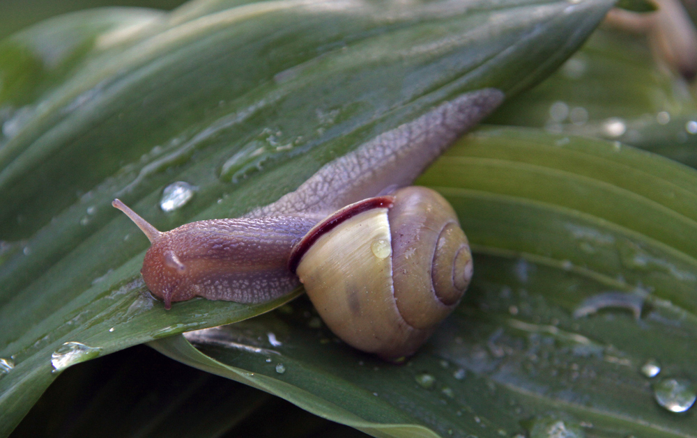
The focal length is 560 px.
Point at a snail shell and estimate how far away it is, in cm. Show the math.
Position in the image: (386, 270)
Opposite edges: (315, 306), (461, 231)
Size in pixels = √((461 - 315)² + (306 - 231)²) = 164 px
Physical size ≈ 2.0 cm
Depth = focal length · physical size / size in pixels = 560 · 2.0 / 164 = 6.8 cm
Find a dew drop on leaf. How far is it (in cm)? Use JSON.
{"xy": [72, 354], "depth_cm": 5.8}
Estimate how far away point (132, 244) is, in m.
0.071
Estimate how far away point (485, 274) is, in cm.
8.4
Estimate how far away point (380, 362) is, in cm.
7.3
